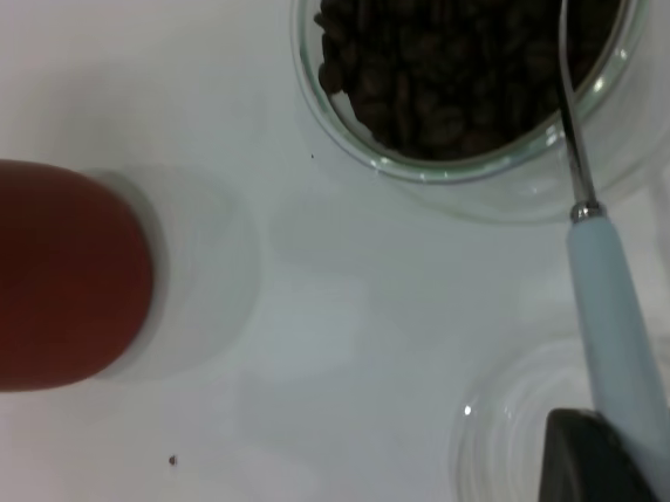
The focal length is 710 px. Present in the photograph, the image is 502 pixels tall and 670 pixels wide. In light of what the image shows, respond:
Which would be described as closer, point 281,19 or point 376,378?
point 376,378

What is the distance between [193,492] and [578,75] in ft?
0.72

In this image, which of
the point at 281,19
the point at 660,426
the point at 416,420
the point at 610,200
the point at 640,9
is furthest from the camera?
the point at 281,19

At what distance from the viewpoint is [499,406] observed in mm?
233

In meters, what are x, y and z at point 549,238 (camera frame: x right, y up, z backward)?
(0.069, 0.004, -0.228)

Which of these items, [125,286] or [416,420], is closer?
[416,420]

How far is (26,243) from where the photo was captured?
0.25 metres

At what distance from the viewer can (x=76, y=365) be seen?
11.30 inches

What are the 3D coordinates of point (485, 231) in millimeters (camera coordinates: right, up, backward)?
(50, 7, -239)

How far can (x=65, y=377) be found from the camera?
0.947ft

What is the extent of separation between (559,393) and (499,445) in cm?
2.7

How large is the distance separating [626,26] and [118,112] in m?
0.23

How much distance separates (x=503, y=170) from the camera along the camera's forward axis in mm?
173

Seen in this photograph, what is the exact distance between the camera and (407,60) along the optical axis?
0.18 m

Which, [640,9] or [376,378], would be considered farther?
[376,378]

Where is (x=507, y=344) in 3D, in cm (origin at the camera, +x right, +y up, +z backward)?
(5.7, -3.1, -23.3)

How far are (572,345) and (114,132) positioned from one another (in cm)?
21.8

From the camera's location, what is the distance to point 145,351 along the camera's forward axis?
12.18 inches

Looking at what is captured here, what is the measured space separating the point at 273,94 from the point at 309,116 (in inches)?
0.78

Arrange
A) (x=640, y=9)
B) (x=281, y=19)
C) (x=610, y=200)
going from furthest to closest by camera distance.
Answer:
(x=281, y=19) > (x=610, y=200) > (x=640, y=9)

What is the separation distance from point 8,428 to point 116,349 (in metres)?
0.09

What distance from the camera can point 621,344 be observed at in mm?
116

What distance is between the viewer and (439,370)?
0.24 m
